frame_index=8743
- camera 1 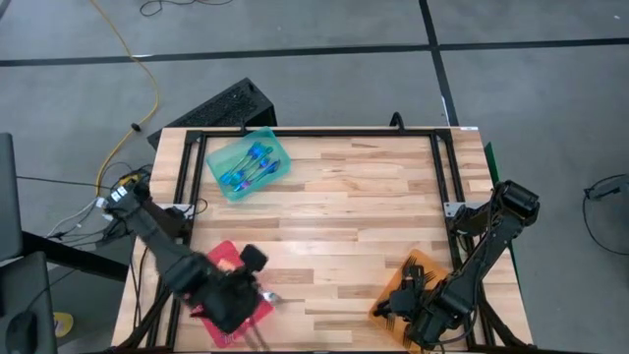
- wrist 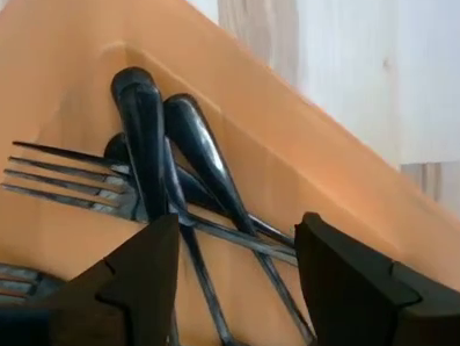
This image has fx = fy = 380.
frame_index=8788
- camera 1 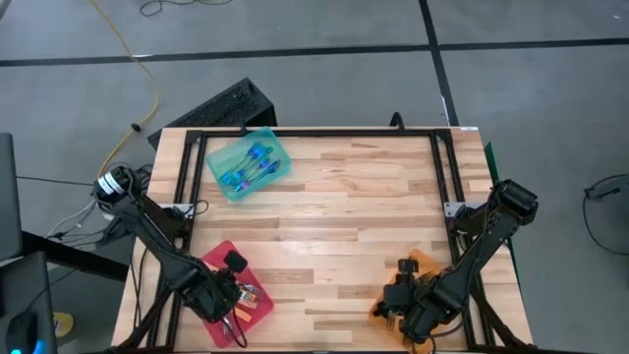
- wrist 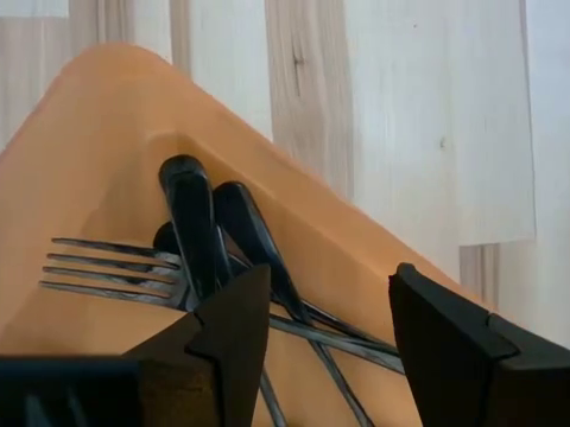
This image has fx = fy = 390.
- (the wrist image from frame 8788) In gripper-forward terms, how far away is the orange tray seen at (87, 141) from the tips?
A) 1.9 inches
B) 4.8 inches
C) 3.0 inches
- C
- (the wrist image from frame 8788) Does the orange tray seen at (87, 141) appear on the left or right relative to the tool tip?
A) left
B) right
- A
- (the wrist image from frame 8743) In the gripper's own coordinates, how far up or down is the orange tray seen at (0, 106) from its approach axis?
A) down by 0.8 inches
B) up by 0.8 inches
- B
